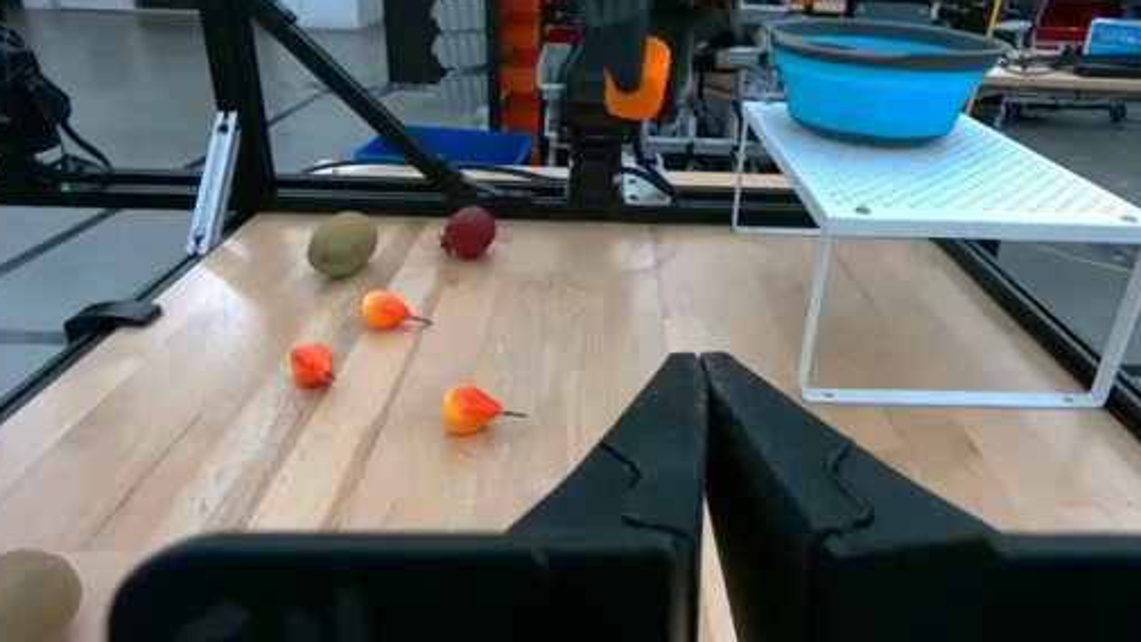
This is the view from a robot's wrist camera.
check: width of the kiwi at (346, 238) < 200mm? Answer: yes
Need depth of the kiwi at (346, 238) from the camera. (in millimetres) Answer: 636mm
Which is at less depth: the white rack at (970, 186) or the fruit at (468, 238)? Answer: the white rack
